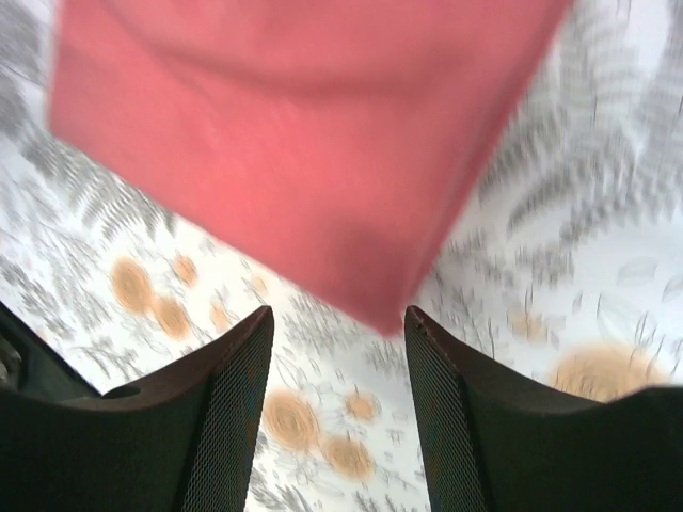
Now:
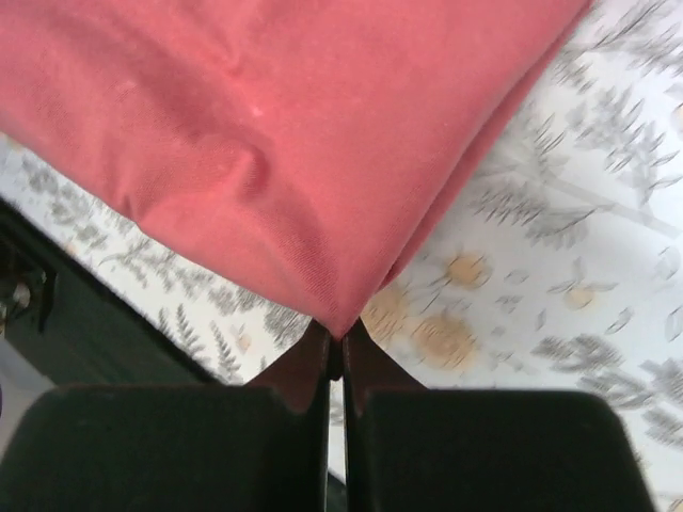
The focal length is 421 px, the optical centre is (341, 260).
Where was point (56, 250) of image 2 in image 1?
[29, 331]
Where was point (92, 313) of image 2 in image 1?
[62, 389]
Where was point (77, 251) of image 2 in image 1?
[47, 336]
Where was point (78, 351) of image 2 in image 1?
hidden
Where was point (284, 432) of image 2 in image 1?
on the gripper
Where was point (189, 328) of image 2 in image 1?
hidden
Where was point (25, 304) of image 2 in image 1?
[2, 375]
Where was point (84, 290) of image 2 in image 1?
[55, 369]
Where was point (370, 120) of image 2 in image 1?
hidden
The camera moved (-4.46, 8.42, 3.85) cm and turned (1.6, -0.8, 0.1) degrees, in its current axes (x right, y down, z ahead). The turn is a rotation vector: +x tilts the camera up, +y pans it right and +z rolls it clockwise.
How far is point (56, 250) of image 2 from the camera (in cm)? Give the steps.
Same point in image 1: (29, 331)
Lens distortion: small
Without the rotation = (29, 331) rotated by (-1.6, 0.8, -0.1) degrees = (37, 343)
Disparity in y = 343 - 250 = 93 px
Pixels from centre = 343 - 260 = 83 px
Depth = (focal length · move down - pixels from centre · move ahead) / disparity = (421 · 8.42 - 83 · 3.85) / 93 = (3544.82 - 319.55) / 93 = 3225.27 / 93 = 34.7 cm
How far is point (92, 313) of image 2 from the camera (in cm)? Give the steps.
Same point in image 1: (62, 389)
Lens distortion: small
Without the rotation = (62, 389) rotated by (-1.6, 0.8, -0.1) degrees = (68, 401)
Disparity in y = 401 - 313 = 88 px
Pixels from centre = 401 - 260 = 141 px
Depth = (focal length · move down - pixels from centre · move ahead) / disparity = (421 · 8.42 - 141 · 3.85) / 88 = (3544.82 - 542.85) / 88 = 3001.97 / 88 = 34.1 cm
